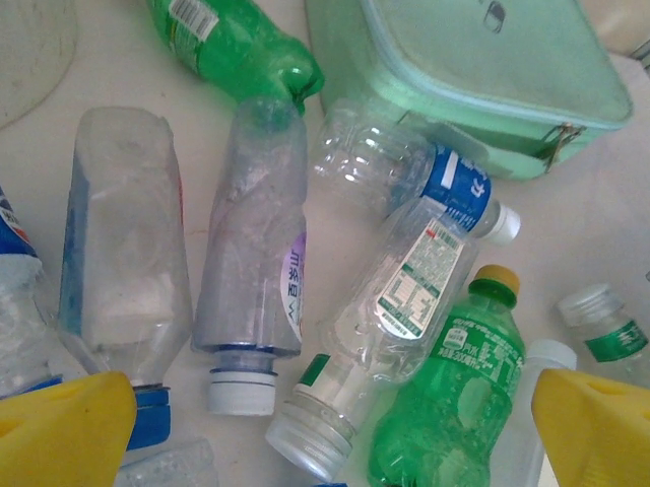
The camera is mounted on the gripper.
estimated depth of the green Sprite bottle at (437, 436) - 7.7 in
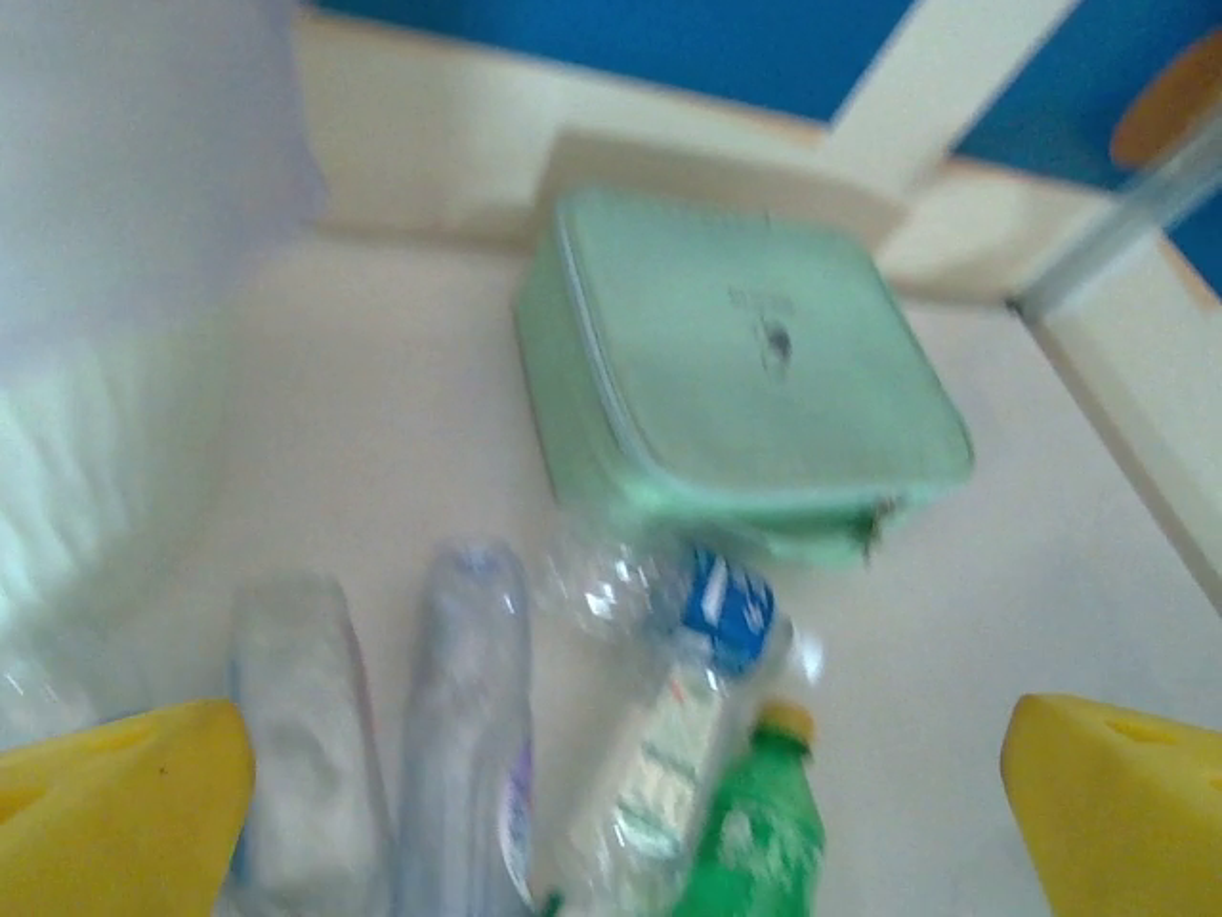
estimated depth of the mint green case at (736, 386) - 16.7 in
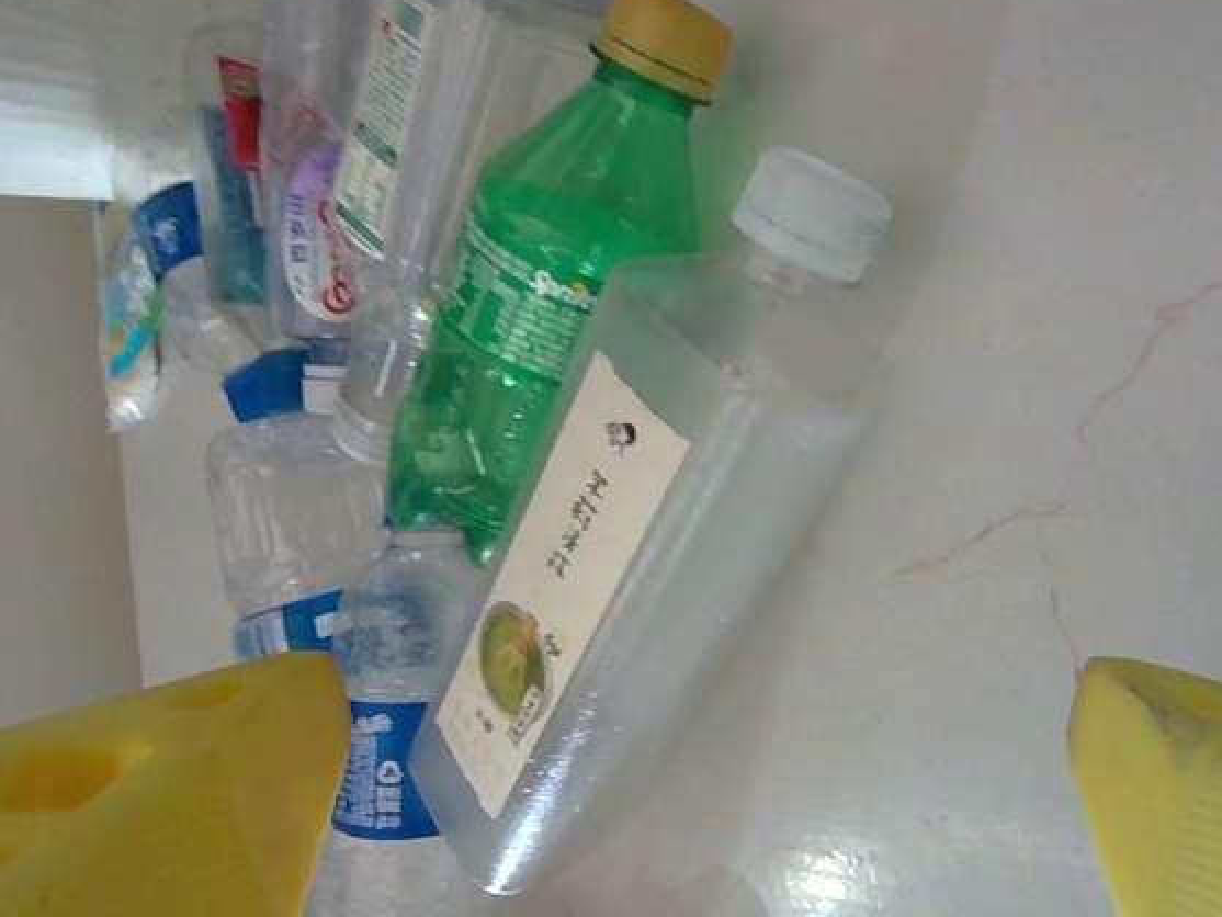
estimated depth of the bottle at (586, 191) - 8.0 in
